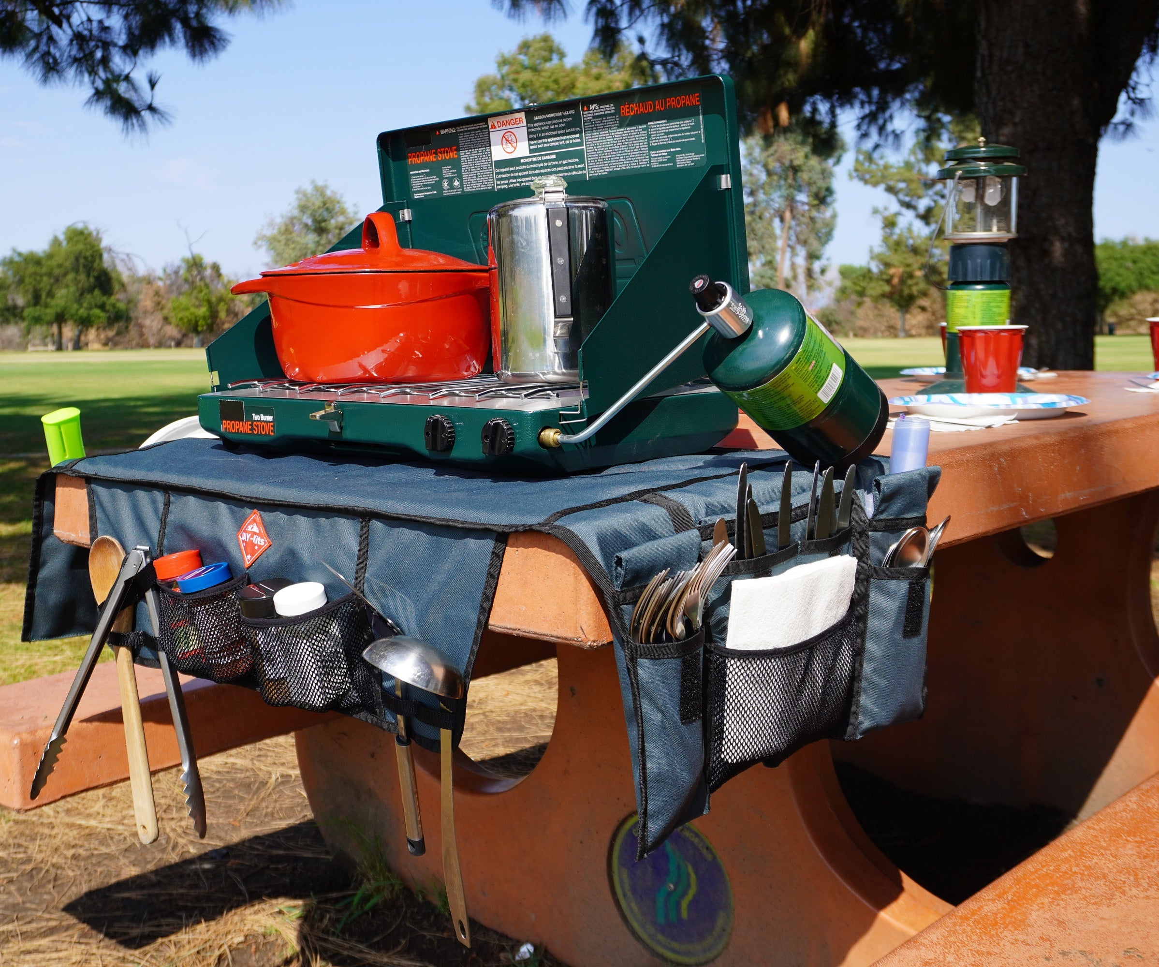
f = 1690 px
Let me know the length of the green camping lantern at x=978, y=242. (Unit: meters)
0.37 metres.
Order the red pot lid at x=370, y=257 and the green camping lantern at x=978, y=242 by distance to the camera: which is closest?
The red pot lid.
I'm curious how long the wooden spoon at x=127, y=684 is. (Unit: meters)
0.33 metres.
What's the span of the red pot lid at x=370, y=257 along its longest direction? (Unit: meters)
0.28 metres.
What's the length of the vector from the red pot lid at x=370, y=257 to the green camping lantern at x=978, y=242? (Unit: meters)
0.90 metres.
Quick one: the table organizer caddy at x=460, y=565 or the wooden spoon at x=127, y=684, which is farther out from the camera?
The wooden spoon.
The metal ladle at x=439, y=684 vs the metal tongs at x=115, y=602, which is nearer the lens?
The metal ladle.
